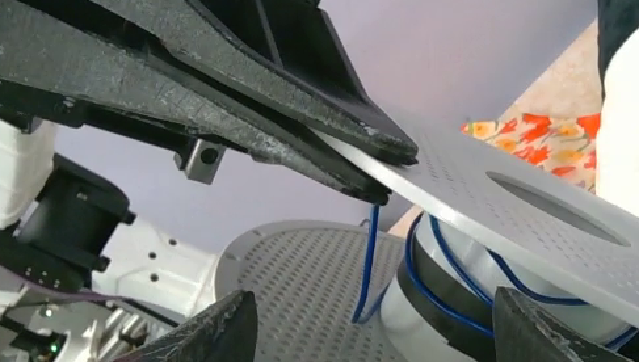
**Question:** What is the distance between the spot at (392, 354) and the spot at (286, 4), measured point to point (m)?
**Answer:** Approx. 0.111 m.

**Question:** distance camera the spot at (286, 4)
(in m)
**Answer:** Approx. 0.176 m.

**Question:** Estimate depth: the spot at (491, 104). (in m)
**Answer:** Approx. 0.812 m.

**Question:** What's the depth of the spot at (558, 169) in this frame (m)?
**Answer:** Approx. 0.551 m.

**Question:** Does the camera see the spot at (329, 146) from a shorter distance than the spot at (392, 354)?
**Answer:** Yep.

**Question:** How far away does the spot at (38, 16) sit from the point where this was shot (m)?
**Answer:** Approx. 0.140 m.

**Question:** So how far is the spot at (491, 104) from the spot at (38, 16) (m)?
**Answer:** Approx. 0.746 m.

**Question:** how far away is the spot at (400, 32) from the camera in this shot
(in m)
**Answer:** Approx. 0.746 m.

